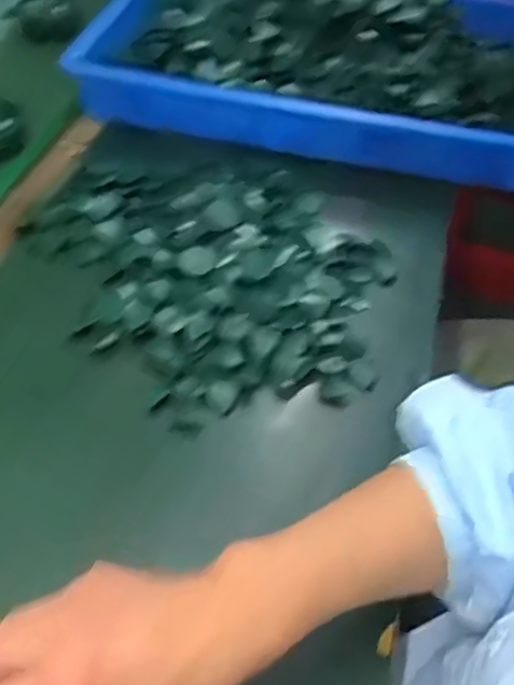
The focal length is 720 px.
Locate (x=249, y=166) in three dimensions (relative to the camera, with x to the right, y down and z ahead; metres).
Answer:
(-0.008, -0.187, 0.759)

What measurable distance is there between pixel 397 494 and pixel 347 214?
377 millimetres

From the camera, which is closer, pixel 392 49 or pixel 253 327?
pixel 253 327

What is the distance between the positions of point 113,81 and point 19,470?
448 mm

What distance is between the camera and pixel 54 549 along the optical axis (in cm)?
56.1

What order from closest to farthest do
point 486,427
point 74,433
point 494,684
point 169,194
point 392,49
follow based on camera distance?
point 494,684
point 486,427
point 74,433
point 169,194
point 392,49

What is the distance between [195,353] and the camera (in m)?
0.590

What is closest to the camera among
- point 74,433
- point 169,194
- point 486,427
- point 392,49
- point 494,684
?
point 494,684

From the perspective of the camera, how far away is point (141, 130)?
0.810m

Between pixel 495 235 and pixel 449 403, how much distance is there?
1173mm

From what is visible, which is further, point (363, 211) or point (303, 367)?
point (363, 211)

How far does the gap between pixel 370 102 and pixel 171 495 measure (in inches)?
18.76

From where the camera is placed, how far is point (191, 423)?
0.564m

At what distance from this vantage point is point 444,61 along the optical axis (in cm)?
83.5

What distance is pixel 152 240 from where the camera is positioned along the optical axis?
26.28 inches

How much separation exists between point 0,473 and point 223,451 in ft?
0.541

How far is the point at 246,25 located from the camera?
2.912 feet

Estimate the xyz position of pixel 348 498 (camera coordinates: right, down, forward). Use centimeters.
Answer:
(5.3, 9.0, 42.4)

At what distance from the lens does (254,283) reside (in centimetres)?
61.3

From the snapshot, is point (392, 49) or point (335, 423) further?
point (392, 49)

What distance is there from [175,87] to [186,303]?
0.277 metres

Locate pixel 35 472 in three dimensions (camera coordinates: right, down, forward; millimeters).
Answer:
(-165, 96, 553)

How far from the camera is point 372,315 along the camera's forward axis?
642mm
